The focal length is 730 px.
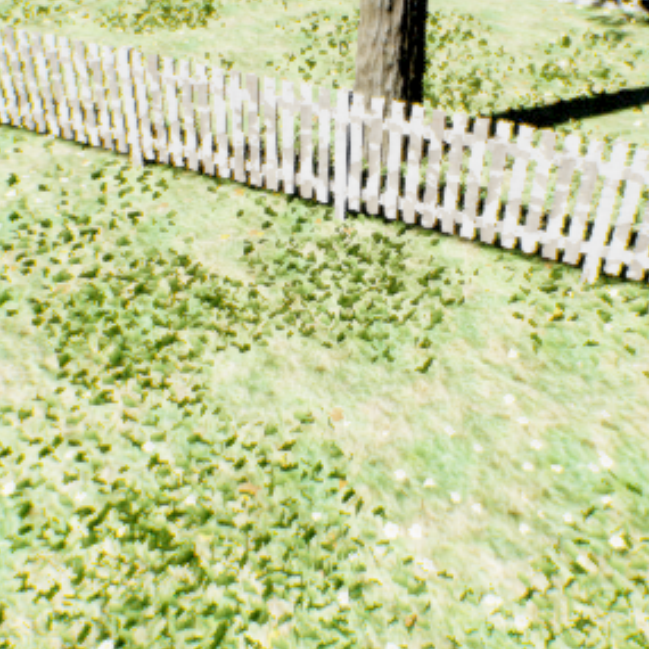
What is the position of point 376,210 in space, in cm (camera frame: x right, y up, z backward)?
(52, 117, -715)

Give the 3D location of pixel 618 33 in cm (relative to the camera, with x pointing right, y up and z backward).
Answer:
(526, 523, -1225)

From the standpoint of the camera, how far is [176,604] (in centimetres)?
434

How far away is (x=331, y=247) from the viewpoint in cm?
696

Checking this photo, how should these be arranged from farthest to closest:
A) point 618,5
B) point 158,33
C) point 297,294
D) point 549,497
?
point 618,5
point 158,33
point 297,294
point 549,497

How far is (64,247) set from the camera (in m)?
6.99

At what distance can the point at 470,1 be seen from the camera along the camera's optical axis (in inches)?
537

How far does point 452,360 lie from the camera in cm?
584

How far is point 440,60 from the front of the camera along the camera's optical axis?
11034mm

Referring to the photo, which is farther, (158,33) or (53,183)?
(158,33)

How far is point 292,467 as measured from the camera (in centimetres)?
503

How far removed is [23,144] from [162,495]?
18.4 feet

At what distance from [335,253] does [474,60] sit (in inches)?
232

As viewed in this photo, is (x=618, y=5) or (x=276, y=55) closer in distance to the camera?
(x=276, y=55)

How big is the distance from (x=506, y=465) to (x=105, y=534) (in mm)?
2594

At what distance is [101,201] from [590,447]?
525 cm

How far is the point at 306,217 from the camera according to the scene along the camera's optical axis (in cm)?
735

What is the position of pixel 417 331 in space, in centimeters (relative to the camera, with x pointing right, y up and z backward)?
(78, -2, -611)

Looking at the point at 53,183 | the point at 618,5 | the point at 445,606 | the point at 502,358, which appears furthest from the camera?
the point at 618,5

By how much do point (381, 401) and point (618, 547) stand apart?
181 cm

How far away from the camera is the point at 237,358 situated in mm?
5849

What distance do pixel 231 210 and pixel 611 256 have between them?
3.74 meters

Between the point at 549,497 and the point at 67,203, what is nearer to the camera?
the point at 549,497
